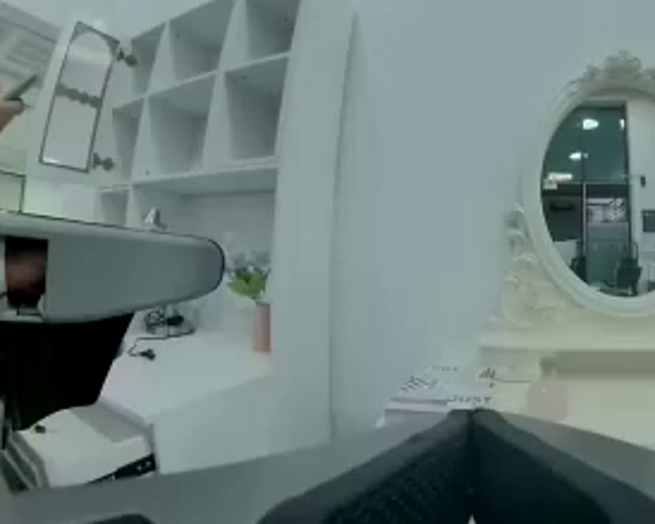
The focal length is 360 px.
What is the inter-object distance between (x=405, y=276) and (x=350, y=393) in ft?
1.327

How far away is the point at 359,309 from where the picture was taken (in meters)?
1.090

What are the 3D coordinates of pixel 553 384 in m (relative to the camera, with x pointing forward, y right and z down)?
(0.657, 0.465, 0.281)

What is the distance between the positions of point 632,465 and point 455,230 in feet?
3.052

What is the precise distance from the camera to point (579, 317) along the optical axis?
0.732 m

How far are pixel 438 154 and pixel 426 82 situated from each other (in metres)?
0.237

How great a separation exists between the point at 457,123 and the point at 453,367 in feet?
2.179

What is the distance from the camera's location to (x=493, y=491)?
0.086 m

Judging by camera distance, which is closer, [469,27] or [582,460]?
[582,460]

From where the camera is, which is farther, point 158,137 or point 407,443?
point 158,137

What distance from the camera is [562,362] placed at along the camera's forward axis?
0.700 metres

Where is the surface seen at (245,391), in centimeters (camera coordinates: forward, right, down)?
(85.2, -19.6, 29.0)

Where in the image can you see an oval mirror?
(622, 197)

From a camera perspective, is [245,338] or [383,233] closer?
[383,233]

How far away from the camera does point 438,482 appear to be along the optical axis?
8.6cm

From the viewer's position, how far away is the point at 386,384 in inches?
41.17

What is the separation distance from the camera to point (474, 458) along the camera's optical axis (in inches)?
3.77

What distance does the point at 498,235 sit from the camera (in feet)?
2.848
